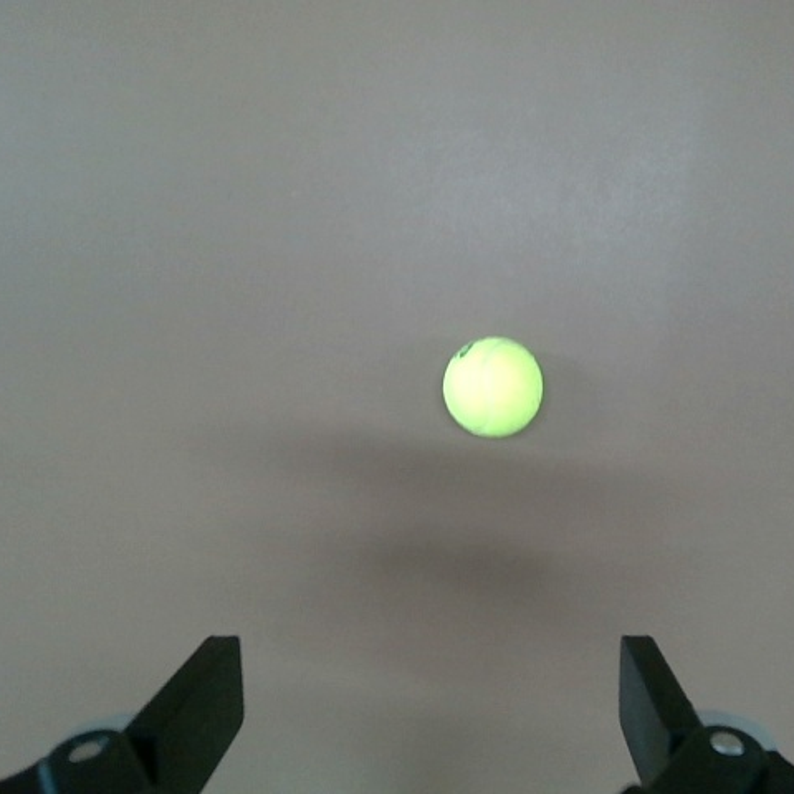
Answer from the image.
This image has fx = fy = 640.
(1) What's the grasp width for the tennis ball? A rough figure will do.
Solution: 6 centimetres
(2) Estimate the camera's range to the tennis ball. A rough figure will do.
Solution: 40 centimetres
